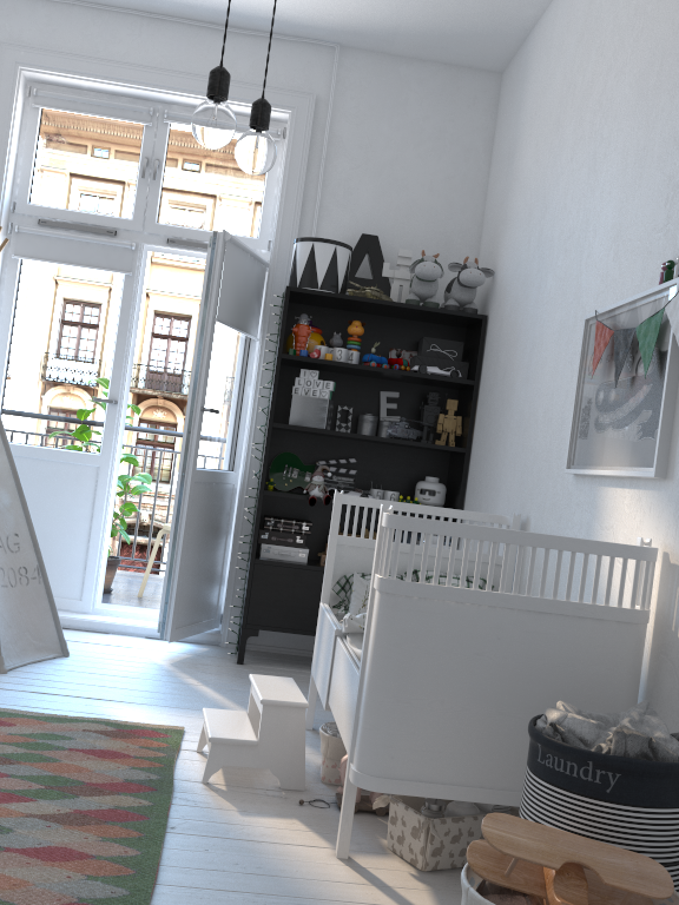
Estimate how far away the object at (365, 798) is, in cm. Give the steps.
Opposite edges: (339, 765), (388, 811)
Actual span ~ 18.3 cm
Span in pixels = sqrt((388 - 339)**2 + (811 - 765)**2) = 67 px
Focal length ~ 1050 px
Depth = focal length * actual span / span in pixels = 1050 * 18.3 / 67 = 286.8 cm
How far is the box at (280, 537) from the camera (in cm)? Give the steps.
Opposite edges: (259, 536), (306, 541)
Actual span ~ 21.4 cm
Span in pixels = sqrt((306 - 259)**2 + (541 - 536)**2) = 47 px
Depth = focal length * actual span / span in pixels = 1050 * 21.4 / 47 = 478.1 cm
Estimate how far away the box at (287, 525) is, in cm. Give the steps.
Opposite edges: (263, 523), (310, 528)
Actual span ~ 21.8 cm
Span in pixels = sqrt((310 - 263)**2 + (528 - 523)**2) = 47 px
Depth = focal length * actual span / span in pixels = 1050 * 21.8 / 47 = 487.0 cm
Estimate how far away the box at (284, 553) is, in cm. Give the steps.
Opposite edges: (260, 551), (308, 556)
Actual span ~ 22.1 cm
Span in pixels = sqrt((308 - 260)**2 + (556 - 551)**2) = 48 px
Depth = focal length * actual span / span in pixels = 1050 * 22.1 / 48 = 483.4 cm
